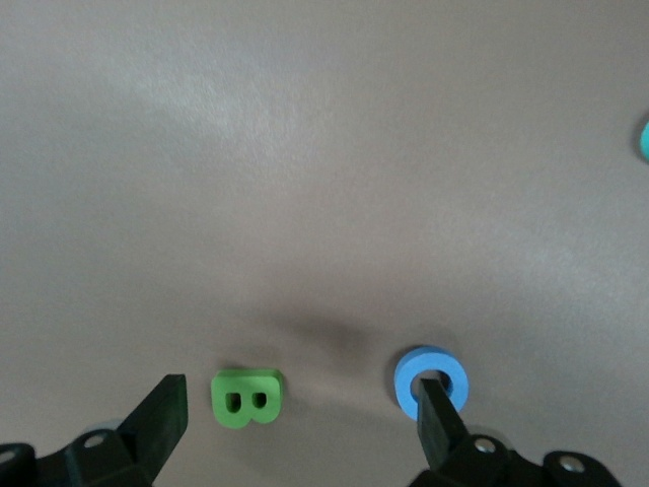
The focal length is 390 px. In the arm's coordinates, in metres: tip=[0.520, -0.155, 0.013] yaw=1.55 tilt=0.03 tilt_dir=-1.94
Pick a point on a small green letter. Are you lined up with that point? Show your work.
Small green letter: pixel (246, 395)
Where the gripper would land: (306, 378)
Error right in the picture ≈ -0.027 m
Error up in the picture ≈ -0.005 m
Picture right, in the arm's axes = (cos(yaw), sin(yaw)) = (cos(1.55), sin(1.55)) = (0.021, 1.000)
Picture up, in the arm's axes = (-sin(yaw), cos(yaw)) = (-1.000, 0.021)
Move = error right · picture right + error up · picture up = -0.027 · (0.021, 1.000) + (-0.005) · (-1.000, 0.021) = (0.004, -0.027) m
Goal = tip + move = (0.520, -0.155) + (0.004, -0.027) = (0.524, -0.182) m
Distance to move = √(0.004² + (-0.027)²) = 0.027 m
Lined up (within 0.02 m)? 0.027 ≥ 0.02, so no
